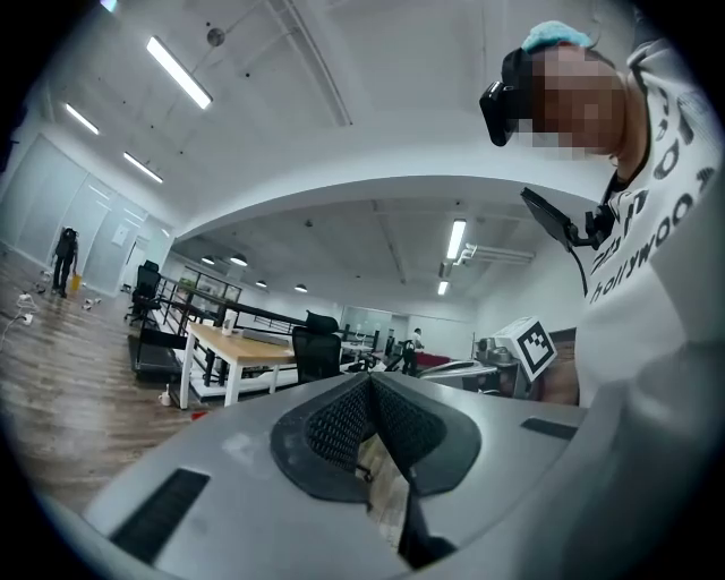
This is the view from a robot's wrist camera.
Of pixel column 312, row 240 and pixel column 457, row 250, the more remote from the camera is pixel column 312, row 240.
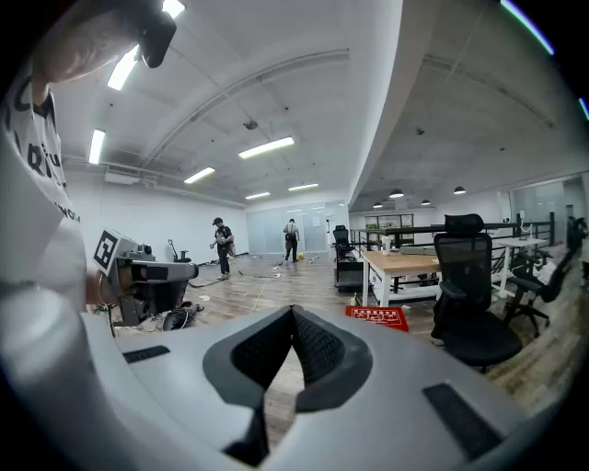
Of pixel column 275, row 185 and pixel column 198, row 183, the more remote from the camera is pixel column 275, row 185.
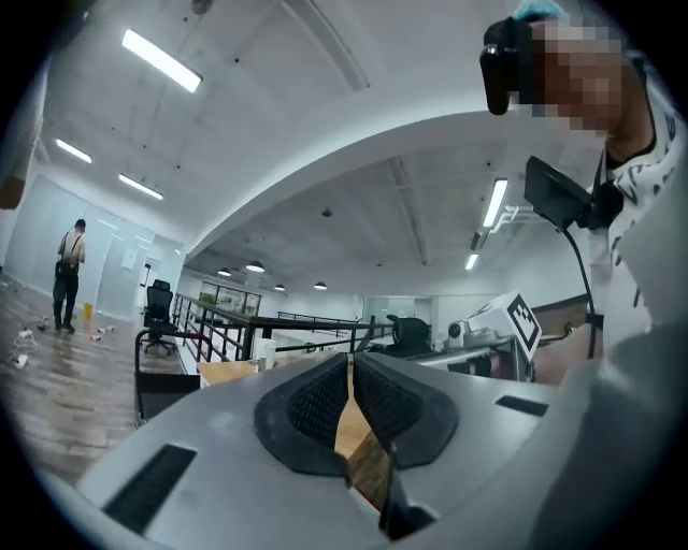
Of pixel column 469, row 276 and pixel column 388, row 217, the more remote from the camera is pixel column 469, row 276.
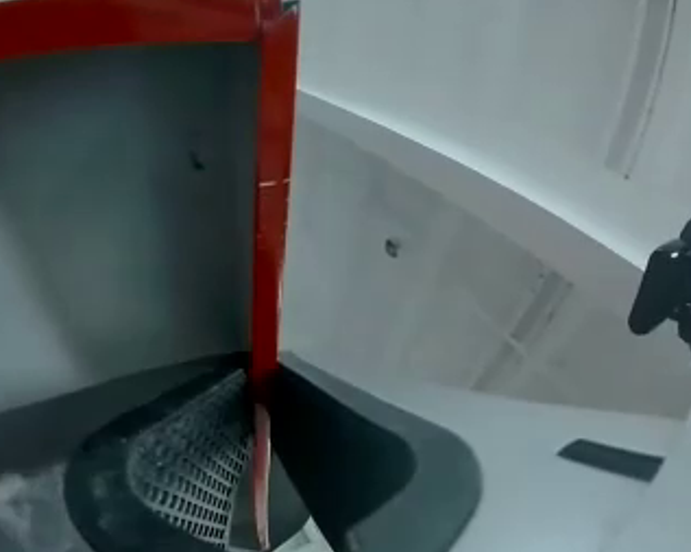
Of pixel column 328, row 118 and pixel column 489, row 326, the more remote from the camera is pixel column 489, row 326.
